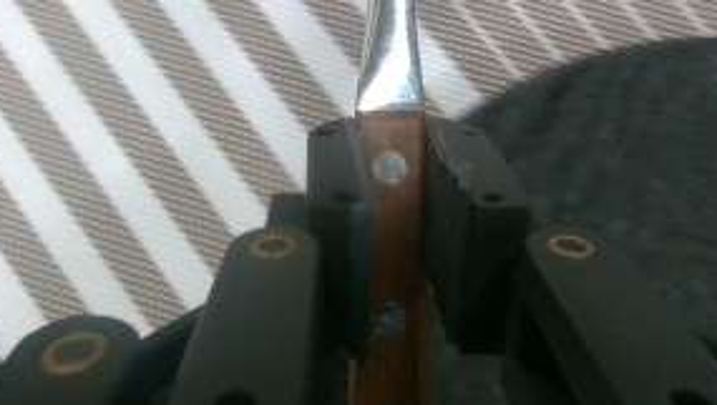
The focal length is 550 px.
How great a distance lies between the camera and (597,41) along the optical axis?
0.516 feet

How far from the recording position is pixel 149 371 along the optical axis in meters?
0.07

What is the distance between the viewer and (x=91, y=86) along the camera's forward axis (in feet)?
0.52

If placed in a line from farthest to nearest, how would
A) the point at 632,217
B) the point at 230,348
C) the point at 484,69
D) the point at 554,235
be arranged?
the point at 484,69
the point at 632,217
the point at 554,235
the point at 230,348

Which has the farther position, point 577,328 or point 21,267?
point 21,267

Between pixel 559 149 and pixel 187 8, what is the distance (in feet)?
0.37

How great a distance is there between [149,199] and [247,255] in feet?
0.28

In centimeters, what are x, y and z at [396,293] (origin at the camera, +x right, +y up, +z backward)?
(0.7, -1.7, -10.3)

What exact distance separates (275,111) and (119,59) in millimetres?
49

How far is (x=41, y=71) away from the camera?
0.527ft

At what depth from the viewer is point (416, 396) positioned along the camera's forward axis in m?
0.10

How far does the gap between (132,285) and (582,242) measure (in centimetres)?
11.9

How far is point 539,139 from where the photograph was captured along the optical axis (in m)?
0.13

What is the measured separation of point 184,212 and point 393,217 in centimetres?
7.4

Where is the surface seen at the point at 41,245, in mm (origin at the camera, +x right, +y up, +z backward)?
(-89, -12, -152)

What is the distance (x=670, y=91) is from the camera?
135 mm

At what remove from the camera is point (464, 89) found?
15.6 cm

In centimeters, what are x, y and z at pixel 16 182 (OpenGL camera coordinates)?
(-9.8, 0.6, -15.5)

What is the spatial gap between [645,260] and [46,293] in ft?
0.52

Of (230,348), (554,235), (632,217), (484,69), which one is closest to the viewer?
(230,348)

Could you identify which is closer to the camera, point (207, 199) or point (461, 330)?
point (461, 330)

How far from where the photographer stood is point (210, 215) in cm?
15.3

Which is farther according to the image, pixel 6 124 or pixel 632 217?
pixel 6 124
